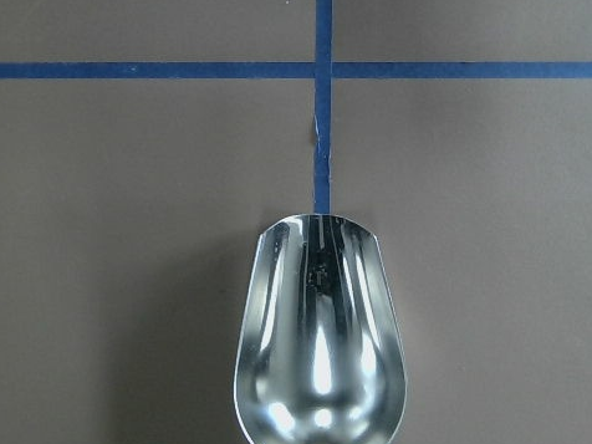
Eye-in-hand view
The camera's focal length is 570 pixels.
Measured point to point, the surface at <469, 212> and the surface at <236, 26> are 184 mm apart.
Looking through the camera, the surface at <469, 212> is about 354 mm away.
The straight-line distance between the surface at <146, 215> and the surface at <166, 45> is 107 mm.
In the real scene, the surface at <555, 346> and the surface at <305, 163> are separated by 192 mm, point to point.
Along the camera's viewing axis, the surface at <555, 346> is 354 mm out.
The surface at <166, 45> lies at roughly 359 mm from the camera.
The distance between the lens and the surface at <236, 26> is 357 mm.
